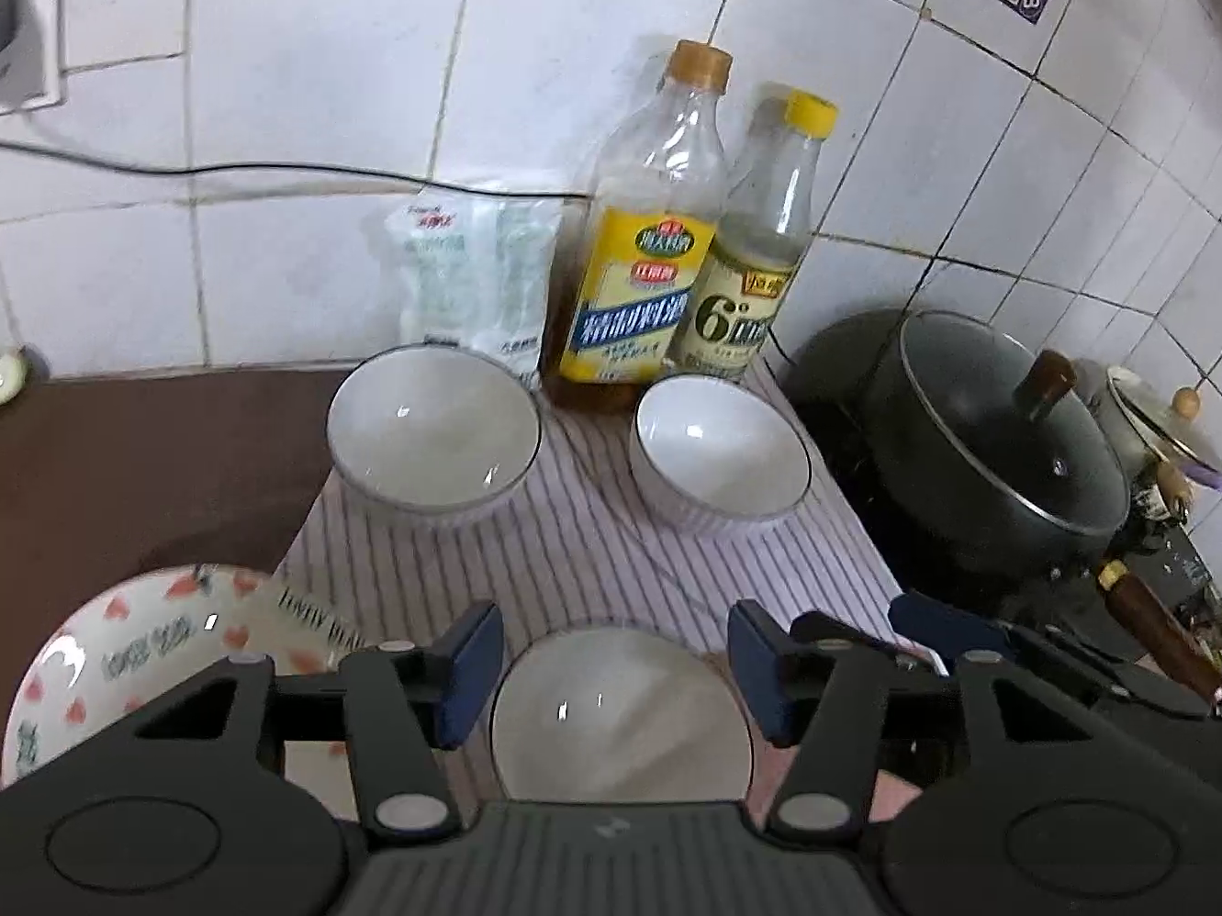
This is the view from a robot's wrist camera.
On the screen, which way vertically is the bowl at <720, 462> from the carrot-printed plate at <159, 627>? Up or down?
up
Along the horizontal axis of the image, is the striped cloth at <577, 552> left or right of the carrot-printed plate at <159, 627>?
right
Which way across the photo must the carrot-printed plate at <159, 627> be dragged so that it reaches the bowl at <720, 462>? Answer right or left.
right
Compared with 6cm, is the bowl at <720, 462> narrower?
no
If a person carried the striped cloth at <577, 552> to the carrot-printed plate at <159, 627>, would they be moving it farther from the camera or closer to the camera?
closer
Would a robot that picked up the bowl at <720, 462> and carried it to the carrot-printed plate at <159, 627> need to move it farther from the camera or closer to the camera?
closer
